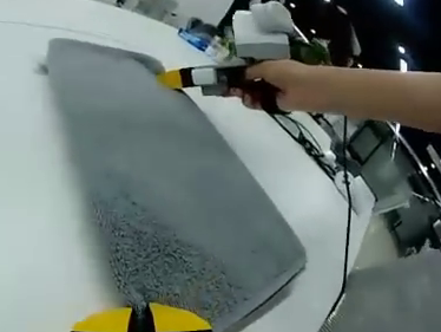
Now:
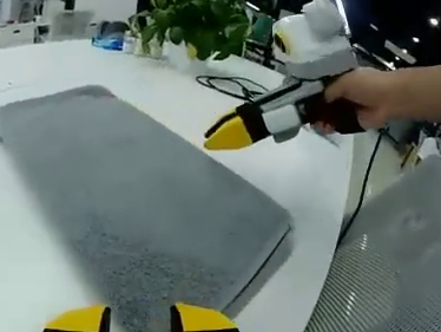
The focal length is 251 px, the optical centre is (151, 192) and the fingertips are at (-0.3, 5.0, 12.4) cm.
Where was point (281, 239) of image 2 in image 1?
[294, 274]
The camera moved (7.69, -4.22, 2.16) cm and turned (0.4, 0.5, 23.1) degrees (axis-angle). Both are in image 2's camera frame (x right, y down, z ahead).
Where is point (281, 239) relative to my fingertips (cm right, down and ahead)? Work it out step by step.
In image 1: (294, 274)
Lens distortion: too large to triangulate
Depth by eye ≈ 20.3 cm
Right of the camera ≈ 11.8 cm
Down from the camera ≈ 4.2 cm
Offset = (right, down, depth) - fingertips = (11.8, 4.2, 20.3) - (-0.3, 5.0, 12.4) = (12.1, -0.8, 7.9) cm
Would closing now pinch that exact spot? no
